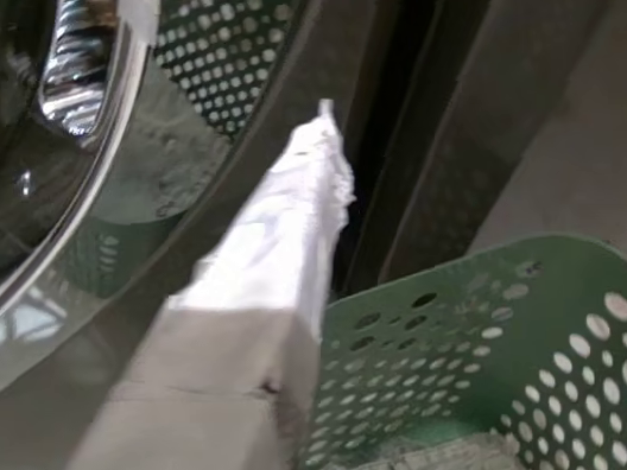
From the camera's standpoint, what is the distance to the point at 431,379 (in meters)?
0.537

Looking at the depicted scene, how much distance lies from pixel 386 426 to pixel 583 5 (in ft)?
1.176

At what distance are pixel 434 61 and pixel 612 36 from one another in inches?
3.36

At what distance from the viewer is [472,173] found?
0.427 metres

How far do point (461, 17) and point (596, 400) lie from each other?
27.6 centimetres

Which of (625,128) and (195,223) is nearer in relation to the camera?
(195,223)

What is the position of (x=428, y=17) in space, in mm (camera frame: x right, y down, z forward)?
(50, -96, 330)

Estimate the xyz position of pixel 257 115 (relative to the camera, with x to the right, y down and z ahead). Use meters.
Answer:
(-0.019, -0.043, 0.280)

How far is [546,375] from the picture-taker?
0.515 metres

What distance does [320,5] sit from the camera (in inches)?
10.07

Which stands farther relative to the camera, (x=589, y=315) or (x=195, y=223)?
(x=589, y=315)

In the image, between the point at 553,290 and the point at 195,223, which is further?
the point at 553,290

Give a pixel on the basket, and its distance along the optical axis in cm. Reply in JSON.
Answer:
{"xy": [577, 347], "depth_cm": 47.2}

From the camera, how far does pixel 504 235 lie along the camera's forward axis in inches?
19.68

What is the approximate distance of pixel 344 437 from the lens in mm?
558

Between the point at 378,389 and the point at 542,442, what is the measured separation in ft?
0.460

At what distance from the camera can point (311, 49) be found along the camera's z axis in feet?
0.901

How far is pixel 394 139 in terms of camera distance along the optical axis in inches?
15.64
